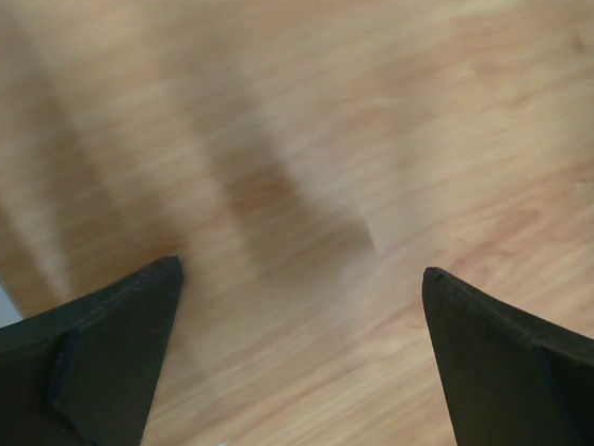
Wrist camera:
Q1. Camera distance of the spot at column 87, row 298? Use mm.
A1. About 102 mm

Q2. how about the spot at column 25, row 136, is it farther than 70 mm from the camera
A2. Yep

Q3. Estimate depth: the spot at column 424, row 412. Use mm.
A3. About 200 mm

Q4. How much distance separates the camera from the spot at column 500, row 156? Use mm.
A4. About 181 mm

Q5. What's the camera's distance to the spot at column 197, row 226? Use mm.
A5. About 151 mm

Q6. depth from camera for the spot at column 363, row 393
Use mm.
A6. About 187 mm

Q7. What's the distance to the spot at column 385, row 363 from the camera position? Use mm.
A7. About 187 mm

